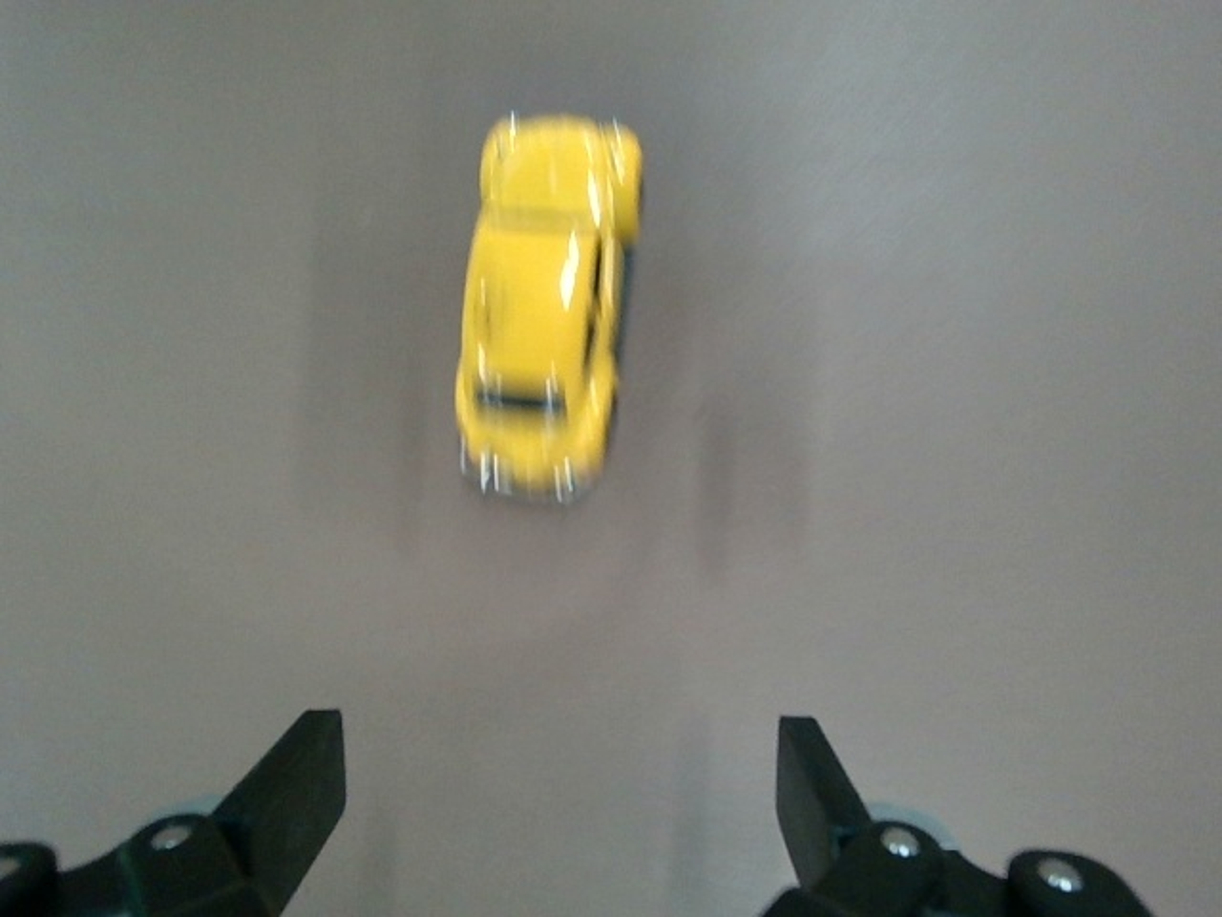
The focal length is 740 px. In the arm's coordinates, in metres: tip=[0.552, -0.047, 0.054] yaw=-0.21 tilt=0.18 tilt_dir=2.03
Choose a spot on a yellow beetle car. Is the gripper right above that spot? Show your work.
Yellow beetle car: at (558, 228)
Going straight down, the gripper lands at: (603, 659)
Offset right in the picture ≈ -0.005 m
Offset up in the picture ≈ 0.122 m
Picture right, in the arm's axes = (cos(yaw), sin(yaw)) = (cos(-0.21), sin(-0.21)) = (0.978, -0.208)
Picture up, in the arm's axes = (-sin(yaw), cos(yaw)) = (0.208, 0.978)
Move = offset right * picture right + offset up * picture up = -0.005 * (0.978, -0.208) + 0.122 * (0.208, 0.978) = (0.020, 0.120) m
Target = tip + move = (0.552, -0.047) + (0.020, 0.120) = (0.572, 0.073) m
Length of the move = sqrt(0.020^2 + 0.120^2) = 0.122 m
Lined up (within 0.02 m)? 0.122 >= 0.02, so no
